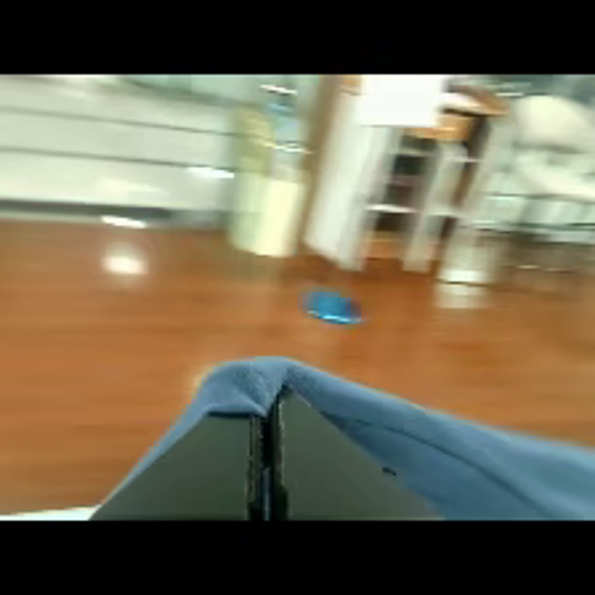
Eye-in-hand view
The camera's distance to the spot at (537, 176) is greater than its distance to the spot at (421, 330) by 0.5 meters.
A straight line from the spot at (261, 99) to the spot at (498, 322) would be 1.5 meters long.
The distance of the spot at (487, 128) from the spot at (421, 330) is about 1.0 meters.
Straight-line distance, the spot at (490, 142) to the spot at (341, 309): 1.1 meters.
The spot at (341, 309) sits 2.8 meters from the camera.
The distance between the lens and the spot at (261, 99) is 3.0 meters.
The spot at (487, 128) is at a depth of 3.0 meters.
